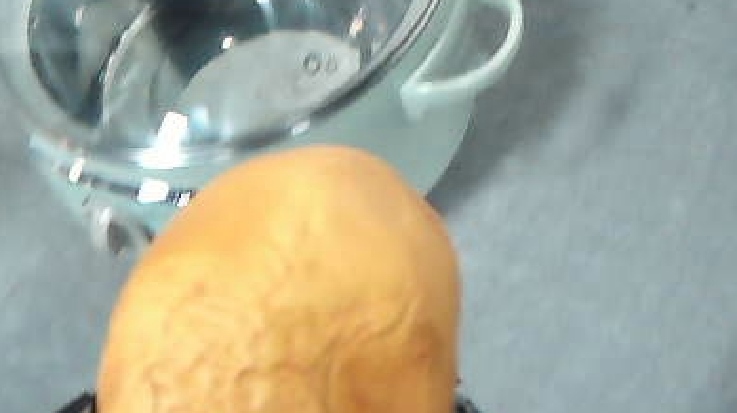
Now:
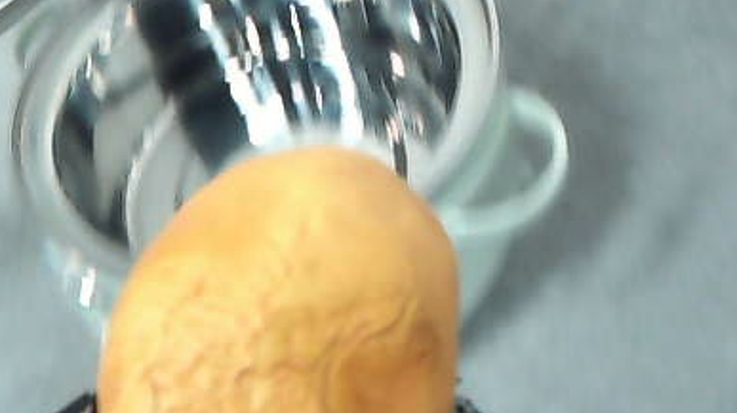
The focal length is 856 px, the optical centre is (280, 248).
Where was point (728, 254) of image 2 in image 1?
[671, 122]
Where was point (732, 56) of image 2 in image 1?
out of view
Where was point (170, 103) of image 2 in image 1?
[141, 4]
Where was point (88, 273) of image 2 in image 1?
[76, 156]
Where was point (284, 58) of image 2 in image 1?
out of view
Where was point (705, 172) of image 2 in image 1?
[648, 51]
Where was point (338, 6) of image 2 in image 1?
out of view
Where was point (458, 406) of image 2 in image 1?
on the gripper
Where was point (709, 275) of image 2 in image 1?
[654, 142]
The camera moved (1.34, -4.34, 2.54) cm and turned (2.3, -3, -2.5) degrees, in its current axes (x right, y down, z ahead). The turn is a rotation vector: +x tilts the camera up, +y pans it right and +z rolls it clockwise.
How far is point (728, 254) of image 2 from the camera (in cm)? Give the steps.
Same point in image 1: (671, 122)
Lens distortion: small
Without the rotation = (671, 122) rotated by (-2.3, 3, 2.5) degrees = (729, 173)
Shift in y = 173 - 254 = -81 px
Pixels from centre = 173 - 248 = -75 px
Depth = (focal length * move down - pixels from centre * move ahead) / shift = (856 * (-4.34) - (-75) * 2.54) / (-81) = (-3715.04 - (-190.5)) / (-81) = -3524.54 / (-81) = 43.5 cm
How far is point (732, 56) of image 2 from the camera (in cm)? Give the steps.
Same point in image 1: out of view, so can't triangulate
Depth ≈ 49.8 cm
